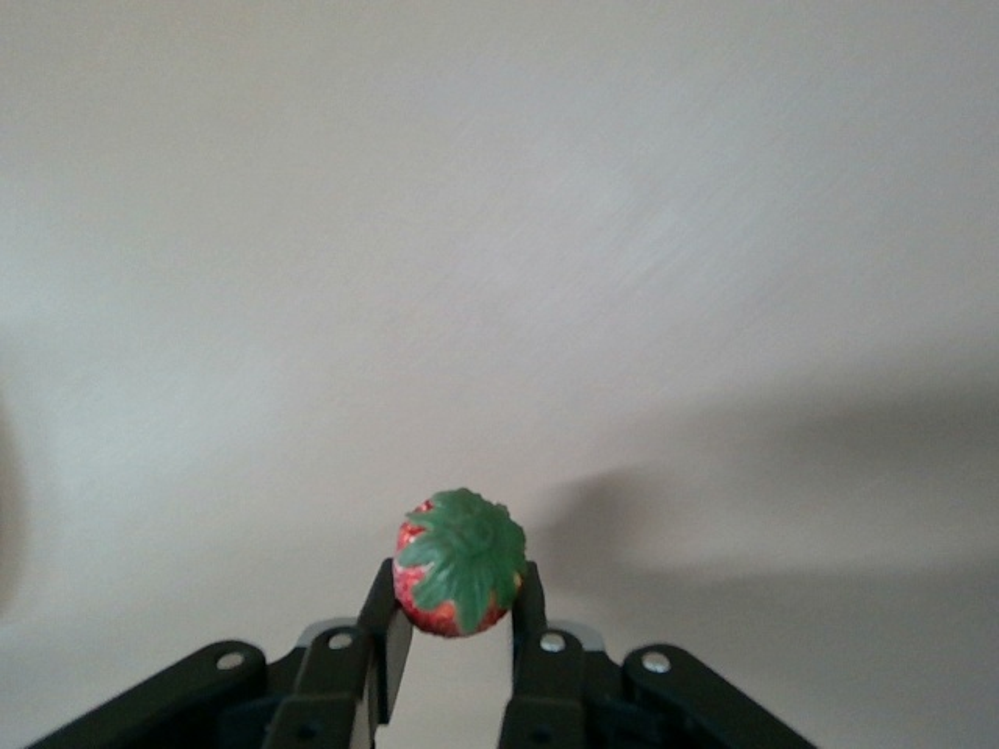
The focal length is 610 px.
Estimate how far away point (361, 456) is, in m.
0.223
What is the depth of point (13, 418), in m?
0.317
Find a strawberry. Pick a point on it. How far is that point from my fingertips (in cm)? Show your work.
Where the fingertips would meet: at (463, 596), depth ~ 16.4 cm
Strawberry: at (459, 565), depth ~ 13.6 cm
Ahead = object depth - fingertip depth = 13.6 - 16.4 = -2.8 cm
Right of the fingertips ~ 0.1 cm
Down from the fingertips ~ -1.7 cm
Total distance = sqrt(ahead**2 + right**2 + down**2) = sqrt((-2.8)**2 + 0.1**2 + (-1.7)**2) = 3.3 cm
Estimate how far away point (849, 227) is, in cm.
15.1
